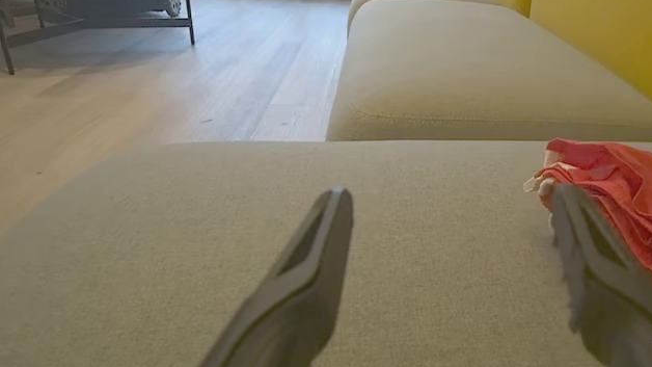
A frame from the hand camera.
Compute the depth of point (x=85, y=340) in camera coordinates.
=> 31.9 centimeters
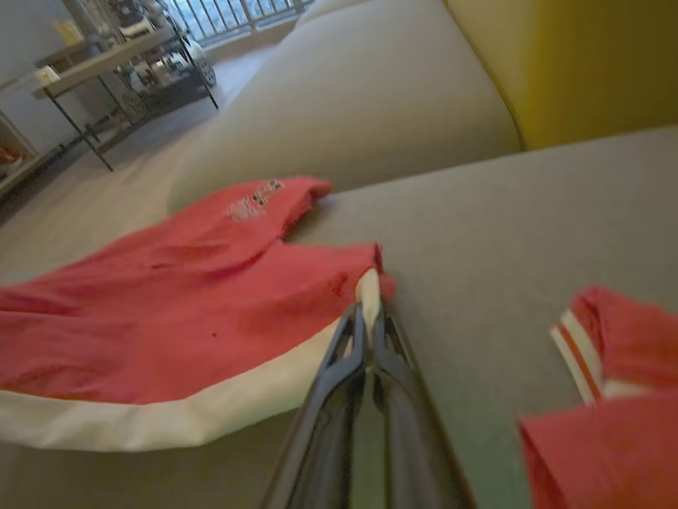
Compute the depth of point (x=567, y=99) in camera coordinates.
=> 38.8 centimeters
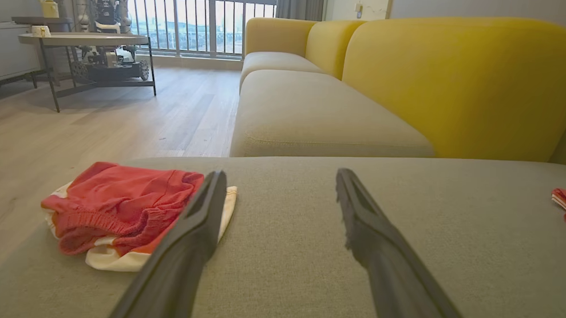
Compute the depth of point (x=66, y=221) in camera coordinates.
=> 27.4 centimeters
